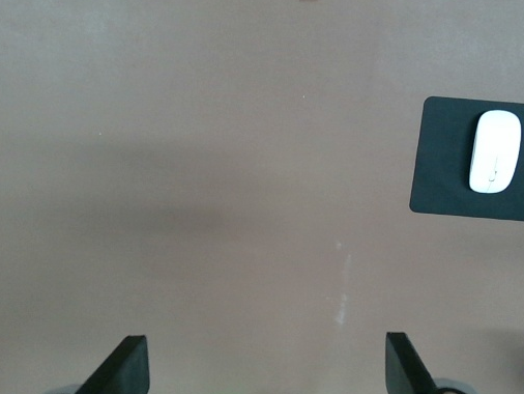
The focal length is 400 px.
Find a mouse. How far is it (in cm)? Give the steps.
Position in the image: (496, 143)
Opposite edges: (490, 193), (501, 110)
Size in pixels = sqrt((501 - 490)^2 + (193 - 110)^2) = 84 px
Real size: about 11.0 cm
Distance from the camera = focal length * real size / size in pixels = 400 * 11.0 / 84 = 52.4 cm
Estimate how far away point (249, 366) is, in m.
0.650
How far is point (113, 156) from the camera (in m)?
0.572
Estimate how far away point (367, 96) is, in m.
0.537
